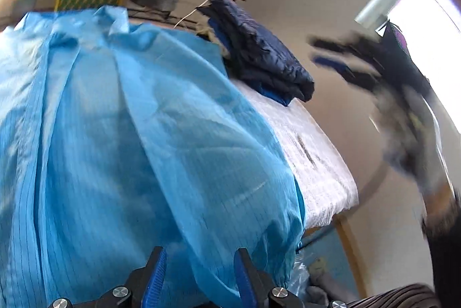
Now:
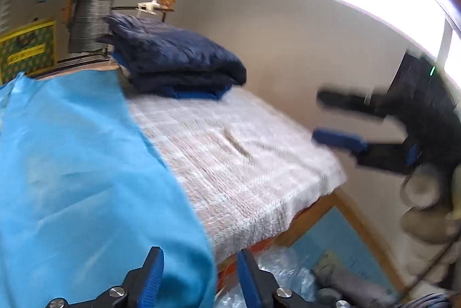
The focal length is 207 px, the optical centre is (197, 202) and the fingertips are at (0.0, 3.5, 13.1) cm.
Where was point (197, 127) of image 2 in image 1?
[281, 127]
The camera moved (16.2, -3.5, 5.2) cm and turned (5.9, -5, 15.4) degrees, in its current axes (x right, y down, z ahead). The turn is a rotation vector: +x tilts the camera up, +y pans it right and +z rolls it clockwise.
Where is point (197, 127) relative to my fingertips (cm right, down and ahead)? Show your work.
In image 1: (281, 127)
Lens distortion: too large to triangulate
Estimated depth ≈ 32.3 cm
Right of the camera ≈ -0.1 cm
Down from the camera ≈ -12.3 cm
From the fingertips = (right, down, depth) - fingertips = (-0.1, -12.3, 32.3) - (0.0, 3.5, 13.1) = (-0.1, -15.8, 19.2) cm
Between the fingers? no
